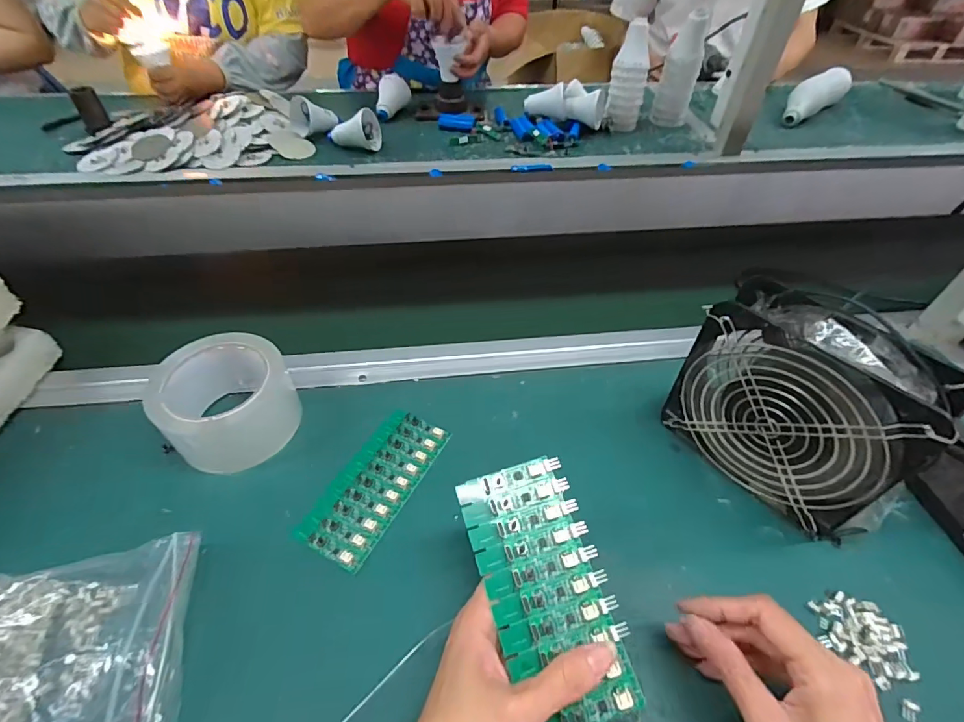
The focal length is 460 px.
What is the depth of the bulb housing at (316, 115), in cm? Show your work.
Endpoints: (290, 99), (337, 124)
True span ~ 9.8 cm
Span in the image = sqrt((337 - 290)**2 + (124 - 99)**2) = 53 px
Distance from the camera = focal length * true span / span in the image = 460 * 9.8 / 53 = 85.1 cm
